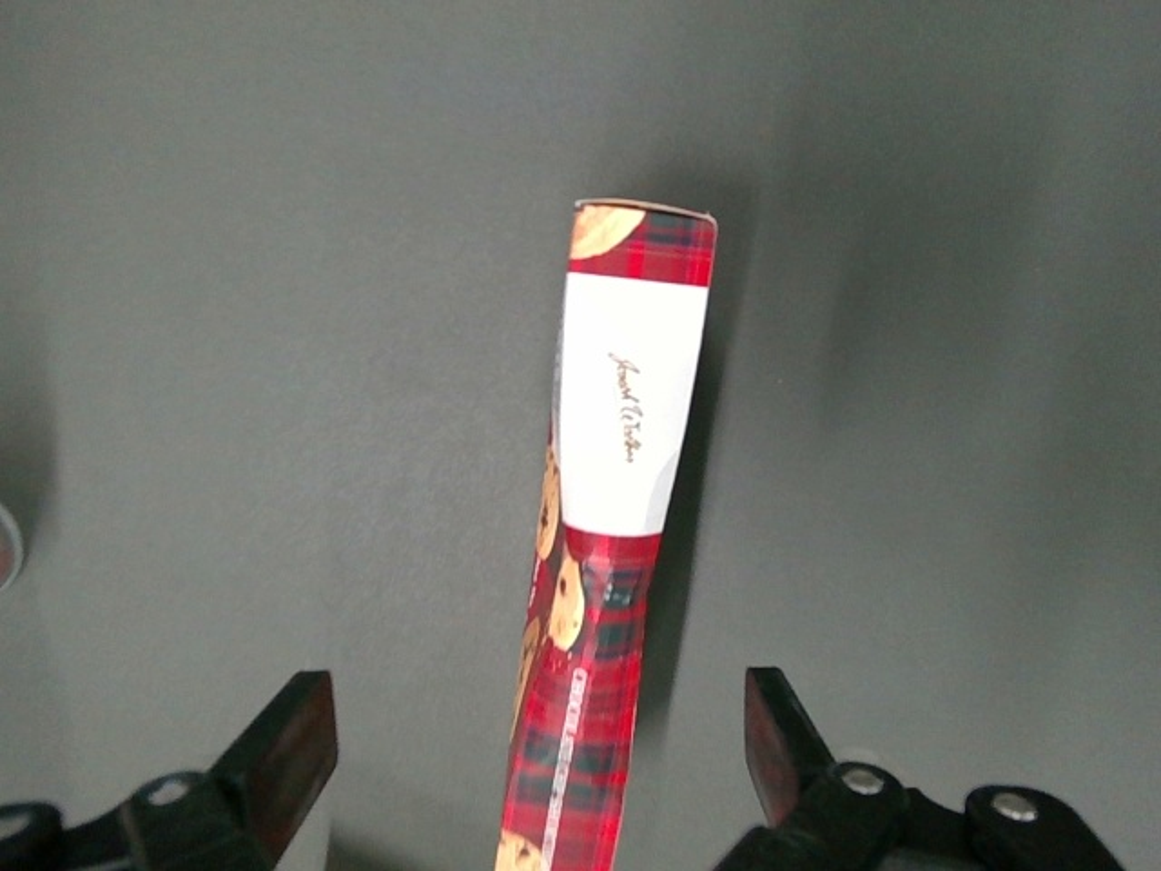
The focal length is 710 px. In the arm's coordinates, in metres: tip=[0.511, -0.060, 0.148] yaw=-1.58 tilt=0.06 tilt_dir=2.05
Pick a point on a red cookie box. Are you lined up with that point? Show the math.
Red cookie box: pixel (617, 543)
Where the gripper would land: (552, 589)
Gap right in the picture ≈ 0.020 m
Gap up in the picture ≈ 0.017 m
Picture right, in the arm's axes = (cos(yaw), sin(yaw)) = (cos(-1.58), sin(-1.58)) = (-0.009, -1.000)
Picture up, in the arm's axes = (-sin(yaw), cos(yaw)) = (1.000, -0.009)
Move = gap right × picture right + gap up × picture up = 0.020 × (-0.009, -1.000) + 0.017 × (1.000, -0.009) = (0.017, -0.020) m
New position = tip + move = (0.511, -0.060) + (0.017, -0.020) = (0.528, -0.080) m
Length of the move = √(0.017² + (-0.020)²) = 0.026 m
Lined up (within 0.02 m)? 0.026 ≥ 0.02, so no
